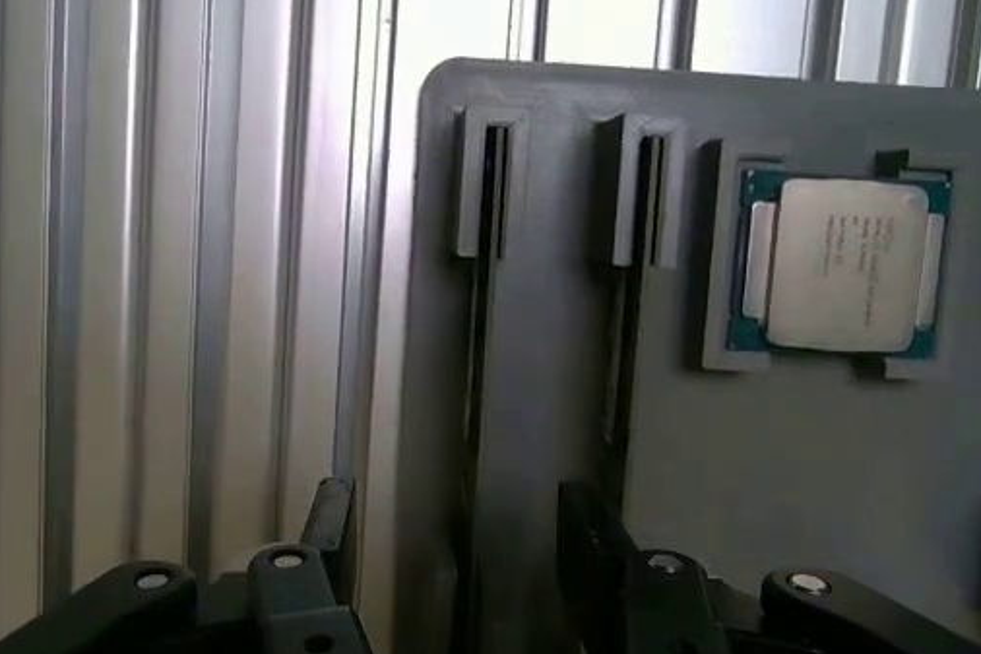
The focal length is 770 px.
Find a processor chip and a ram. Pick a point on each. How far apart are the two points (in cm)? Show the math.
Processor chip: pixel (842, 264), depth ≈ 18.6 cm
Ram: pixel (479, 392), depth ≈ 19.8 cm
Gap across the image ≈ 9.4 cm
Depth gap = 19.8 - 18.6 = 1.2 cm
Total distance = √(gap across the image² + depth gap²) = √(9.4² + 1.2²) = 9.5 cm
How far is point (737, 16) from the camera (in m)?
0.201
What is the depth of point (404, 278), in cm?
20.3
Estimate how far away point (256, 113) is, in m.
0.201
